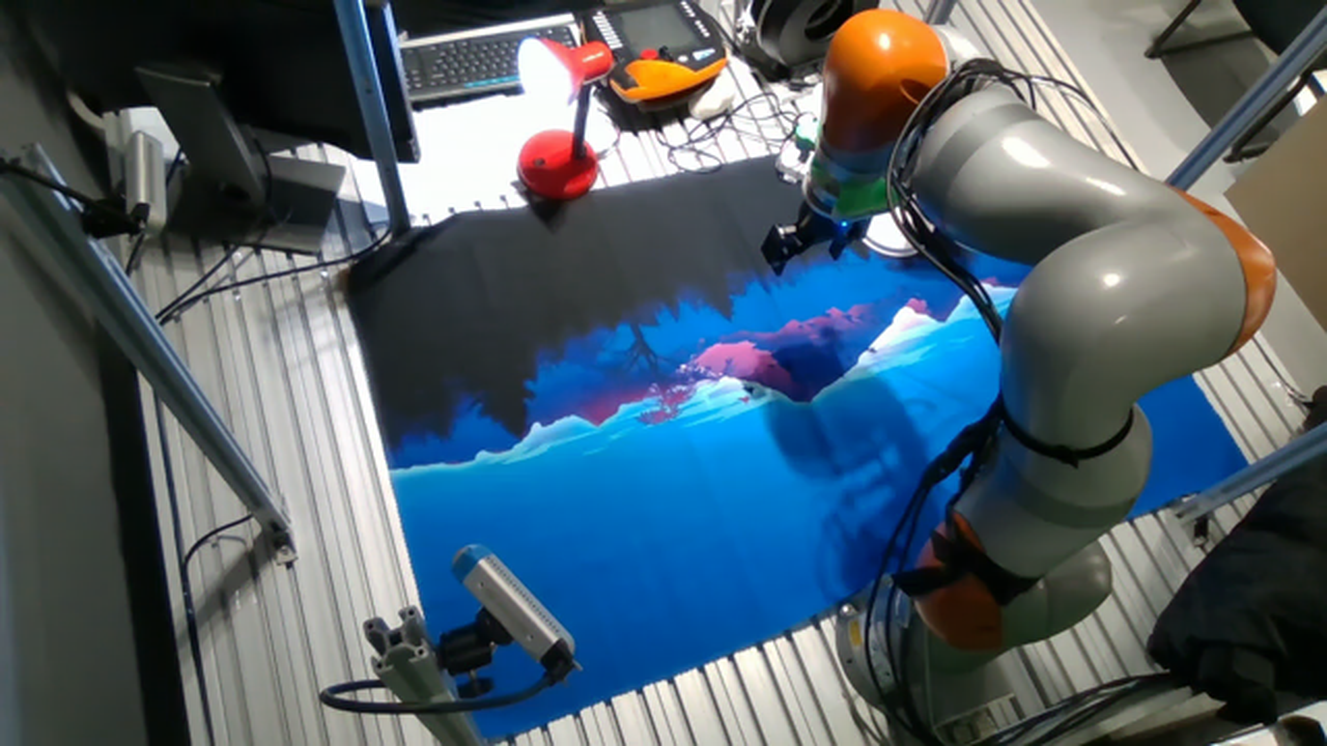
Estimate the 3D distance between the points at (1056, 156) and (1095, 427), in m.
0.24
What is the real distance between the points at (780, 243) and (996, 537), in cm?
49.9
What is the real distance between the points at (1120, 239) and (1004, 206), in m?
0.12
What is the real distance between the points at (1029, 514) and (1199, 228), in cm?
29.3
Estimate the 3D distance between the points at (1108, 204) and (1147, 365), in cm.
16.0
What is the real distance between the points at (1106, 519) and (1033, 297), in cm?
25.4
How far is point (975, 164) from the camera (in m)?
0.84
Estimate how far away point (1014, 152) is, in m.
0.82
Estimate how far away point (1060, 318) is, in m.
0.71
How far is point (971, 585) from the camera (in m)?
0.93
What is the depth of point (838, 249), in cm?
132.7
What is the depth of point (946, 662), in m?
1.00
